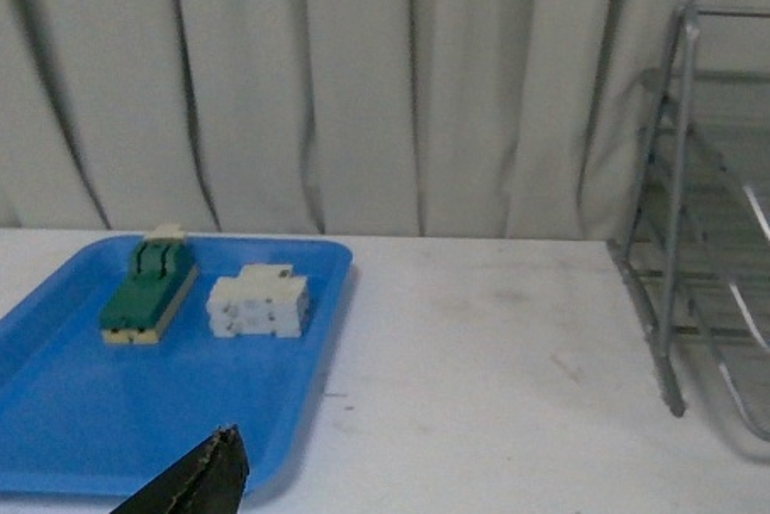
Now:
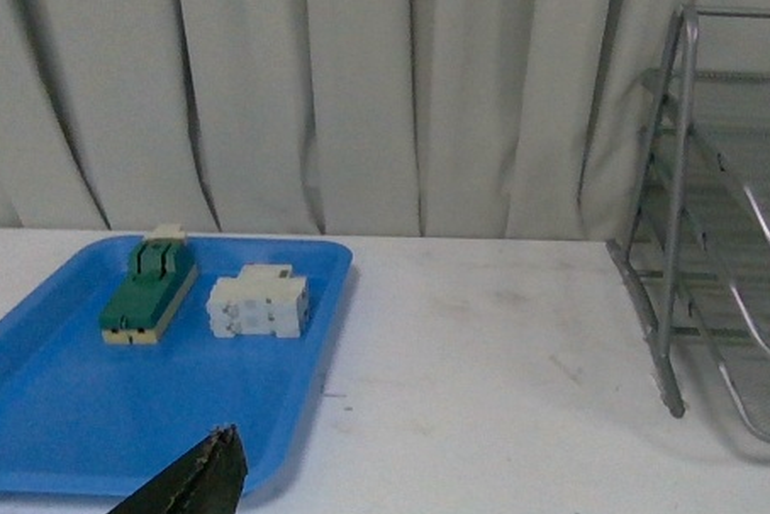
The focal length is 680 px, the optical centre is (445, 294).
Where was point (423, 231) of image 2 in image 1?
[423, 231]
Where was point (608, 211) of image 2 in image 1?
[607, 210]
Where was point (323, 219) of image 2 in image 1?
[322, 219]
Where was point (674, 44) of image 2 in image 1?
[673, 44]
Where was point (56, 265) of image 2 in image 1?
[56, 265]
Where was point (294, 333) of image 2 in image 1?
[294, 332]
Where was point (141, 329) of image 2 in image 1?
[141, 329]
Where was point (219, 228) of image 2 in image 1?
[219, 228]
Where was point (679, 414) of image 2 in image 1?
[679, 414]
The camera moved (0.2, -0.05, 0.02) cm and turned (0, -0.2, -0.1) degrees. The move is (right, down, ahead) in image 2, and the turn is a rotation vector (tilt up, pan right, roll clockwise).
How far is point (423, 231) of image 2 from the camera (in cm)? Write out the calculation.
Match in image 1: (423, 231)
Lens distortion: small
Without the rotation = (423, 231) rotated by (0, 0.2, 0.1) degrees = (425, 231)
Shift in x = 425 - 423 = 2 px, too small to triangulate
Depth by eye ≈ 75.9 cm
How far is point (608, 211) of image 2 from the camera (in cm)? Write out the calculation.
Match in image 1: (607, 210)
Lens distortion: small
Without the rotation = (607, 210) rotated by (0, 0.2, 0.1) degrees = (610, 210)
Shift in x = 610 - 608 = 2 px, too small to triangulate
Depth by eye ≈ 73.4 cm
